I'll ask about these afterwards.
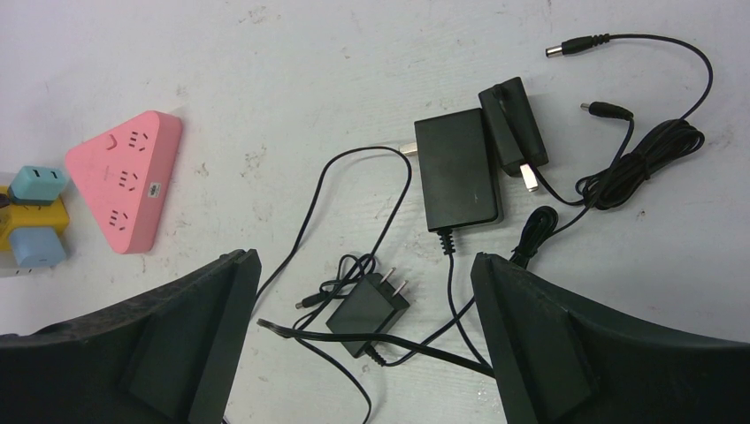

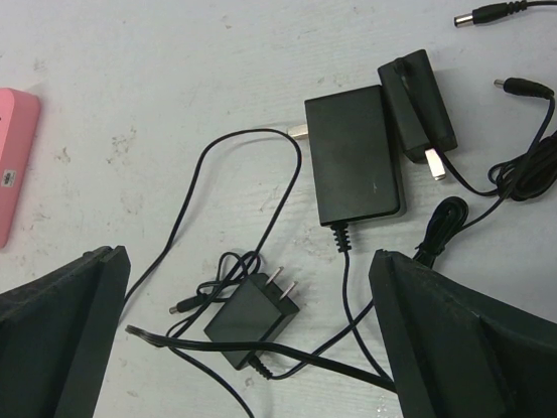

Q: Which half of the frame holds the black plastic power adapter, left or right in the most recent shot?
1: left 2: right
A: 2
